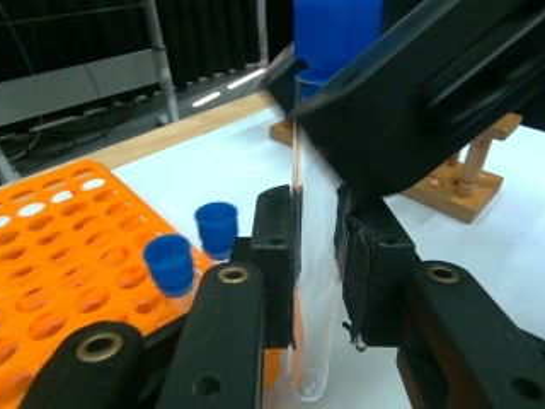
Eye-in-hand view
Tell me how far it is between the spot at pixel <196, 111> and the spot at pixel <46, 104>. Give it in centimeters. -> ~76.0 centimeters
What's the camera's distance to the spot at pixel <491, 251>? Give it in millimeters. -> ~281 millimeters
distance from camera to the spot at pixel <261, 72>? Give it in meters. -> ~2.549 meters
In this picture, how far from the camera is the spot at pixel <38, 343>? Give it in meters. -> ~0.178 meters
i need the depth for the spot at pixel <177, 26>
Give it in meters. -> ~2.124 meters
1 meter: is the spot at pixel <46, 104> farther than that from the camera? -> yep
